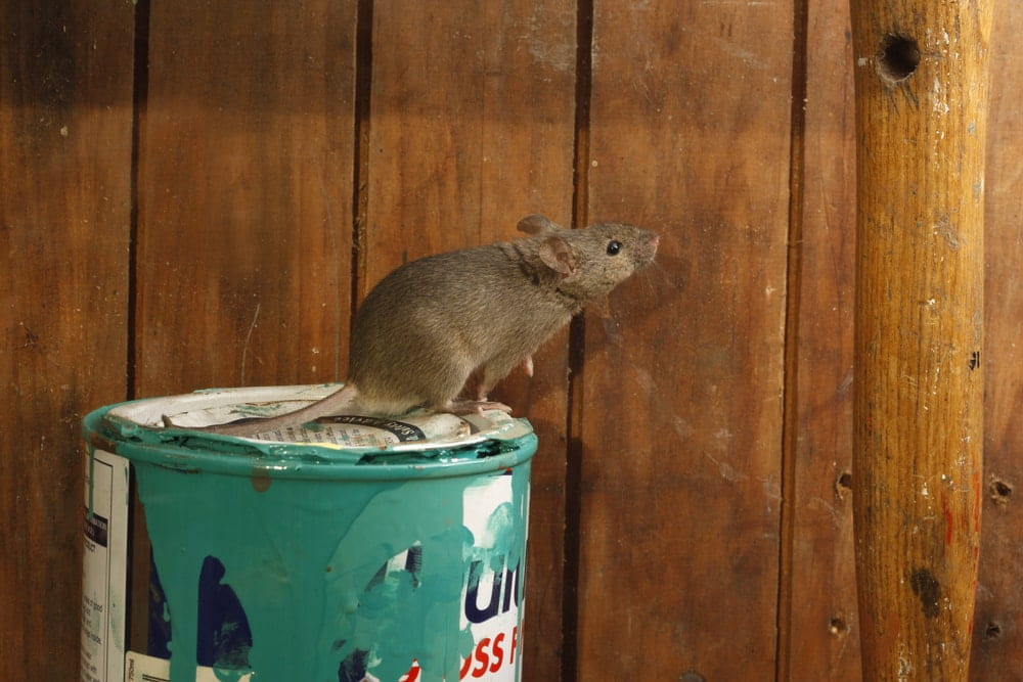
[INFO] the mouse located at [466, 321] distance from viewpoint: 13.8 in
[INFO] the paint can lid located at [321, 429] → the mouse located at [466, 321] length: 1.7 in
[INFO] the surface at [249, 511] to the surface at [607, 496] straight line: 5.2 in
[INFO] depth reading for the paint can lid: 13.0 in
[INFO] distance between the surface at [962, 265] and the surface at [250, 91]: 7.1 in
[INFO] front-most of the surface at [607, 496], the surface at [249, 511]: the surface at [249, 511]
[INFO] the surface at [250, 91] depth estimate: 14.9 in
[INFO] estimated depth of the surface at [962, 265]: 11.8 in
